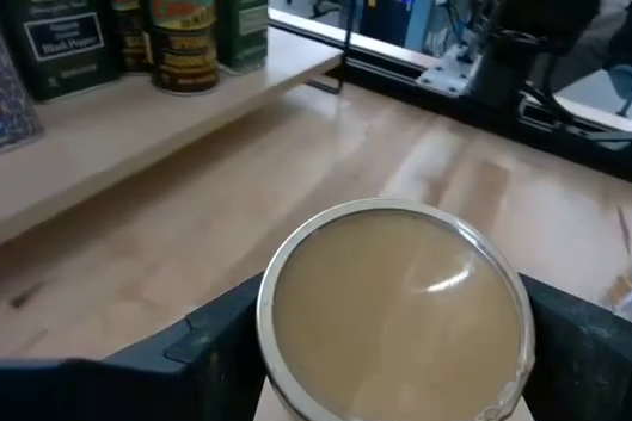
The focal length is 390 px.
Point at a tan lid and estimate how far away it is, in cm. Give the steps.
Pixel: (396, 317)
Opposite edges: (258, 314), (529, 314)
Apparent size = 529 - 258 = 271 px
Physical size ~ 5.6 cm
Depth = focal length * physical size / apparent size = 390 * 5.6 / 271 = 8.1 cm
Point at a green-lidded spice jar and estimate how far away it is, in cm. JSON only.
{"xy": [61, 36], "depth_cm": 23.3}
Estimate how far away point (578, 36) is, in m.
0.327
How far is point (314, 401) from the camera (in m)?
0.069
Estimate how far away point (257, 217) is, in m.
0.262
